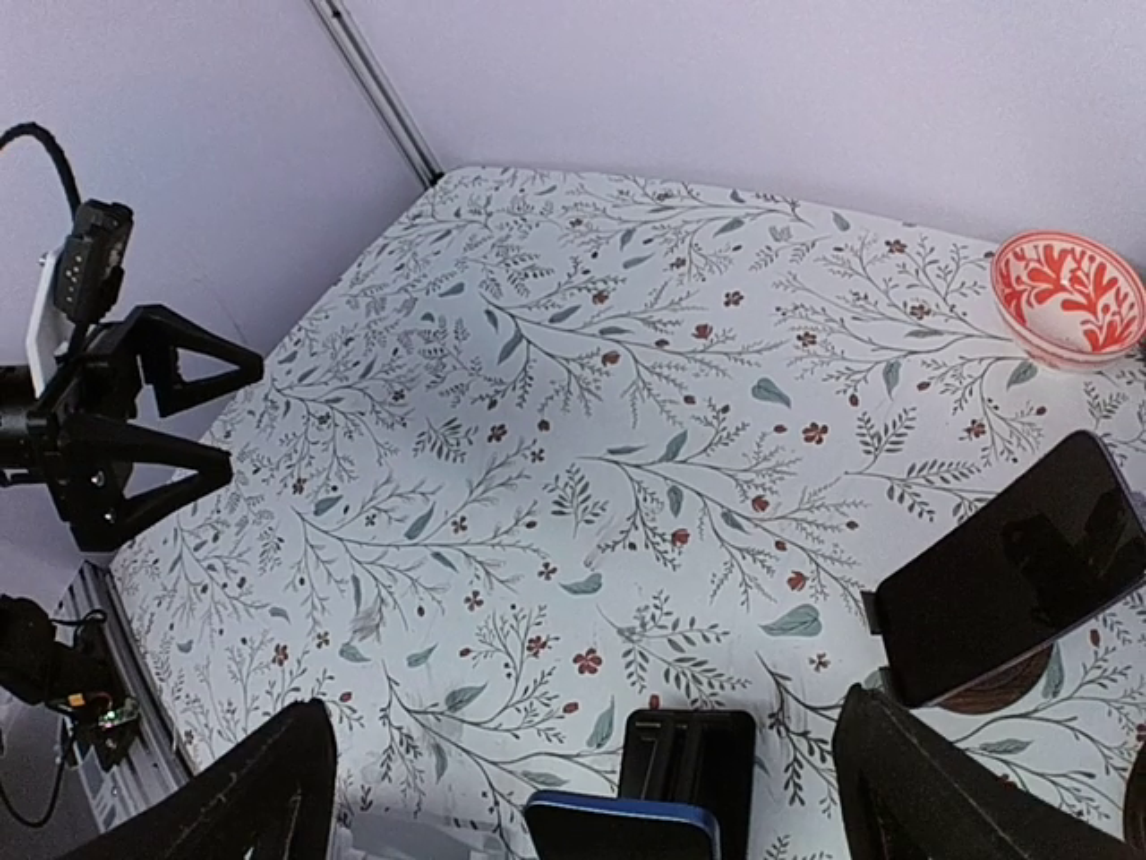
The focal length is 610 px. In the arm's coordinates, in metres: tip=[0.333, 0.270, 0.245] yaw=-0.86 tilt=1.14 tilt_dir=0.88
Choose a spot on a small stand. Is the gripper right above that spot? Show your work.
Small stand: at (686, 756)
Spot straight below the gripper: (737, 794)
Gap right in the picture ≈ -0.020 m
Gap up in the picture ≈ 0.021 m
Picture right, in the arm's axes = (cos(yaw), sin(yaw)) = (cos(-0.86), sin(-0.86)) = (0.652, -0.758)
Picture up, in the arm's axes = (-sin(yaw), cos(yaw)) = (0.758, 0.652)
Move = gap right × picture right + gap up × picture up = -0.020 × (0.652, -0.758) + 0.021 × (0.758, 0.652) = (0.003, 0.029) m
Target = tip + move = (0.333, 0.270) + (0.003, 0.029) = (0.336, 0.299) m
Length of the move = √(0.003² + 0.029²) = 0.029 m
Lined up (within 0.02 m)? 0.029 ≥ 0.02, so no
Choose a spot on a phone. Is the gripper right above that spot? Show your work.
Phone: at (1051, 550)
Spot straight below the gripper: (737, 794)
Gap right in the picture ≈ 0.154 m
Gap up in the picture ≈ 0.060 m
Picture right, in the arm's axes = (cos(yaw), sin(yaw)) = (cos(-0.86), sin(-0.86)) = (0.652, -0.758)
Picture up, in the arm's axes = (-sin(yaw), cos(yaw)) = (0.758, 0.652)
Move = gap right × picture right + gap up × picture up = 0.154 × (0.652, -0.758) + 0.060 × (0.758, 0.652) = (0.146, -0.078) m
Target = tip + move = (0.333, 0.270) + (0.146, -0.078) = (0.479, 0.192) m
Length of the move = √(0.146² + (-0.078)²) = 0.166 m
Lined up (within 0.02 m)? 0.166 ≥ 0.02, so no
